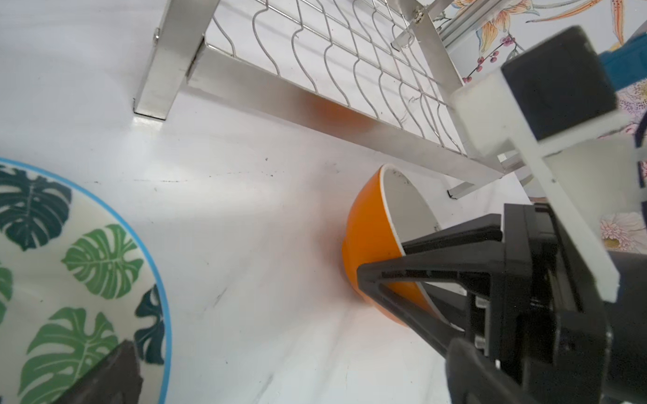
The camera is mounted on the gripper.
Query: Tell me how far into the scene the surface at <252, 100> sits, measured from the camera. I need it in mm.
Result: 195 mm or so.
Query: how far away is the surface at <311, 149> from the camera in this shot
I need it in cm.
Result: 28.9 cm from the camera.
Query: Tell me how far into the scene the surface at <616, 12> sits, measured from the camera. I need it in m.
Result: I'd estimate 0.614 m.
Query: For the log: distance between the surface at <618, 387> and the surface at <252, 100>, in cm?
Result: Best guess: 21.0 cm.
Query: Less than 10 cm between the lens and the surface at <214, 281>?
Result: no
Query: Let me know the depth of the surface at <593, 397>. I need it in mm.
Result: The surface at <593, 397> sits about 117 mm away.
